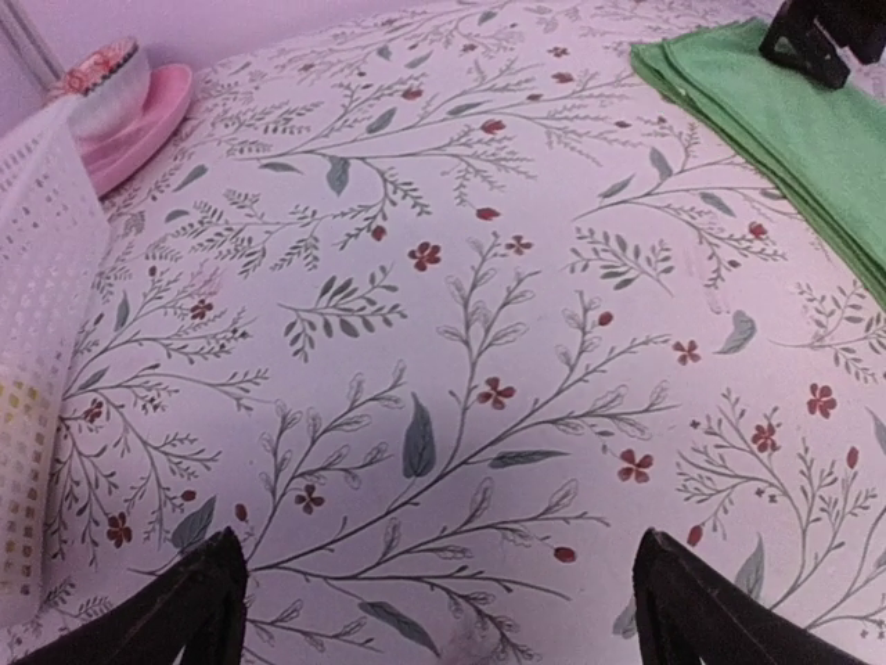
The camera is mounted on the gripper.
wrist-cam fingertip alignment to the green towel near column 789, row 132: right: 22 centimeters, then up: 10 centimeters
